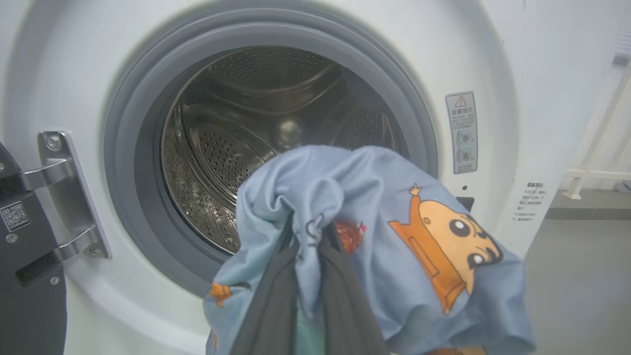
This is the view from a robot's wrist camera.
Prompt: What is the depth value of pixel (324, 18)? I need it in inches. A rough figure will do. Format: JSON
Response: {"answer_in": 7}

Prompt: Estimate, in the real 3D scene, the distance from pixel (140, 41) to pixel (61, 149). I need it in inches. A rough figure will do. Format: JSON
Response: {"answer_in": 5}

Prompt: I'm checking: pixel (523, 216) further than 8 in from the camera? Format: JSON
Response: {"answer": true}

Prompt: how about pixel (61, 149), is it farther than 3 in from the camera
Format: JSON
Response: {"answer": true}

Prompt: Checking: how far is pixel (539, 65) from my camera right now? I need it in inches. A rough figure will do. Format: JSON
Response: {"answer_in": 8}

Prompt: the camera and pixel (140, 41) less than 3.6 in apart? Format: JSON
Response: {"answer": false}

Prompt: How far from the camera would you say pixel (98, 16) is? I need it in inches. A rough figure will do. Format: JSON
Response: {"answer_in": 7}

